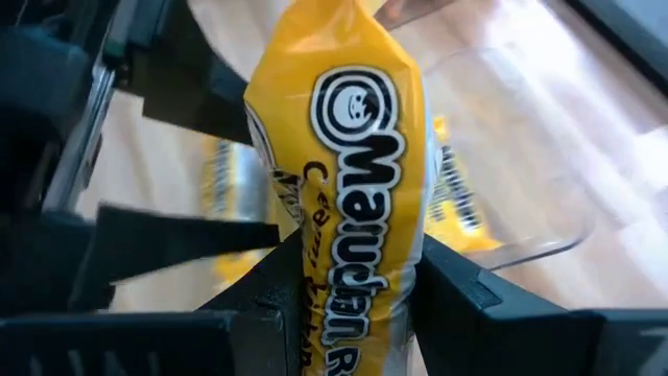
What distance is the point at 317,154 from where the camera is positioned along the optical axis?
0.07 meters

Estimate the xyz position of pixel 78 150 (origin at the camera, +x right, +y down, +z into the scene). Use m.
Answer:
(-0.070, -0.010, 0.094)

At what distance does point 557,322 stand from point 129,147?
17.34 inches

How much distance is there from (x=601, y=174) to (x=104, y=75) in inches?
15.86

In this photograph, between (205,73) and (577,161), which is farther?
(577,161)

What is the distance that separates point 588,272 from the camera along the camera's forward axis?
0.30 metres

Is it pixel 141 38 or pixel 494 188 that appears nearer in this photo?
pixel 141 38

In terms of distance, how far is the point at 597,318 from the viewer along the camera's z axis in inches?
1.44

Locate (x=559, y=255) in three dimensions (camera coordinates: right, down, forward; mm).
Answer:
(208, 61, 304)

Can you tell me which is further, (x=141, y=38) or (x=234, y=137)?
(x=234, y=137)

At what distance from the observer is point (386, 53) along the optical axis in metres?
0.07

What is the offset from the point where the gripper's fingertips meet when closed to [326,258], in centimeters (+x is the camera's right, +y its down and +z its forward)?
(-1.1, -0.3, -3.3)

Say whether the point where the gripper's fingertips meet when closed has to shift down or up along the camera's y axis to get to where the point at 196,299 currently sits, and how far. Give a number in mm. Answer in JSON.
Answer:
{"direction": "down", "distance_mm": 87}

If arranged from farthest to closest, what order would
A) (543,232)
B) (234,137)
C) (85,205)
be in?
1. (85,205)
2. (543,232)
3. (234,137)

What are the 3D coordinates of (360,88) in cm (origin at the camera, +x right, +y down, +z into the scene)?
(0.6, -2.0, 7.0)

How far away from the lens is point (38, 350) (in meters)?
0.04

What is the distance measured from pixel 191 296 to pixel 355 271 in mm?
292

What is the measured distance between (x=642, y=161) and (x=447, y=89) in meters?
0.20

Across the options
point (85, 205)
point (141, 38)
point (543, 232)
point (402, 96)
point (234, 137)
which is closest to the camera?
point (402, 96)

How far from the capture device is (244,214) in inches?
9.29

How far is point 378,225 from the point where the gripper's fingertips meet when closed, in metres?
0.04

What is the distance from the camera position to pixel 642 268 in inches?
11.52

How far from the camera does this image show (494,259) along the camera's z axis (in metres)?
0.31

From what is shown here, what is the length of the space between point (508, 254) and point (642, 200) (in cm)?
13.8

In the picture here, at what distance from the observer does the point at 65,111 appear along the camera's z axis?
0.09 metres

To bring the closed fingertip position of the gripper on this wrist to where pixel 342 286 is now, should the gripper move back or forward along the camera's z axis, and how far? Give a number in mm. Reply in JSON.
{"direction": "back", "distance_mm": 31}

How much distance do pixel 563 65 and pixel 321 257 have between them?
0.43m
